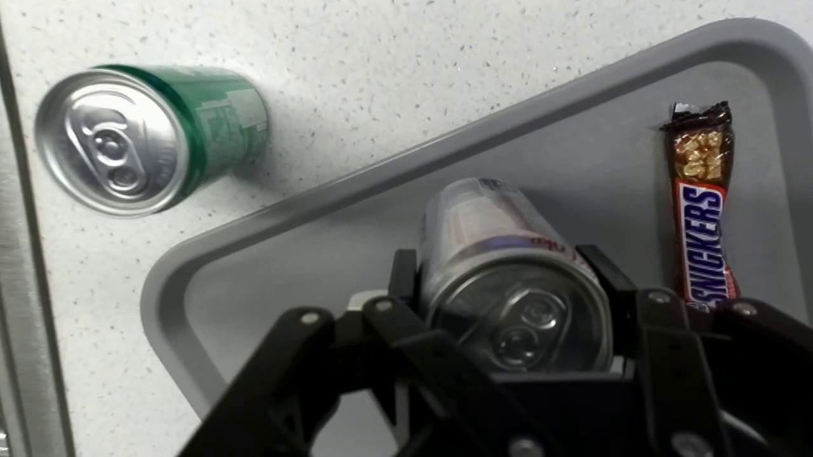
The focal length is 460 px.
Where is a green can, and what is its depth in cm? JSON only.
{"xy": [222, 120], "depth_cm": 19.6}
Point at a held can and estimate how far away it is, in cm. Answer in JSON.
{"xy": [489, 223], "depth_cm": 15.7}
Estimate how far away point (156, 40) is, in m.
0.252
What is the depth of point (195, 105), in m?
0.178
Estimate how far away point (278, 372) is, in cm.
9.6
